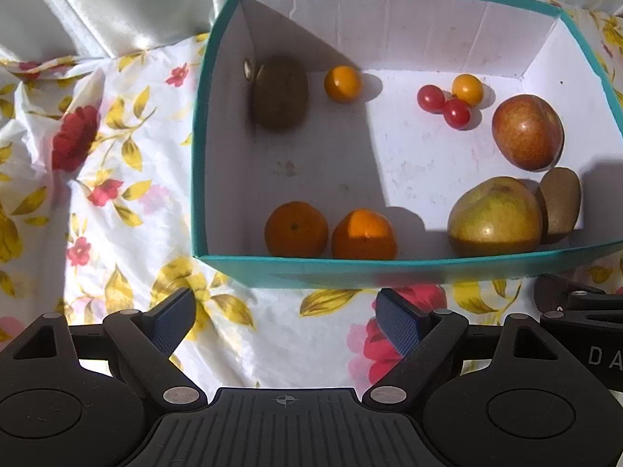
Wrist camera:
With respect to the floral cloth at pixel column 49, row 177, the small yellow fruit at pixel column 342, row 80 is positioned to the right in the frame.
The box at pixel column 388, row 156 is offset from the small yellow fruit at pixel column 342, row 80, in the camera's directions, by 38mm right, 65mm down and 1mm forward.
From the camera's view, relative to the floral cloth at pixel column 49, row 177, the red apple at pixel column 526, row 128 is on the right.
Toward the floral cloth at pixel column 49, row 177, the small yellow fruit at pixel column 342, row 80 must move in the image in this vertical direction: down.
